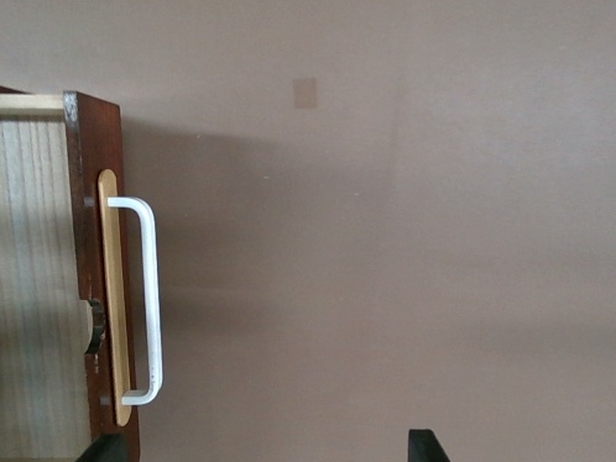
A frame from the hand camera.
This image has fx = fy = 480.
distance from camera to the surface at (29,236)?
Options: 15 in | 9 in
15 in
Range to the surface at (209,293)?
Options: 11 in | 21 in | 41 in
21 in
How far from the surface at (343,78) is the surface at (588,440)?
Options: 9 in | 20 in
20 in
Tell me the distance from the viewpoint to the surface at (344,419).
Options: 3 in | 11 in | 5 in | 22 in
22 in
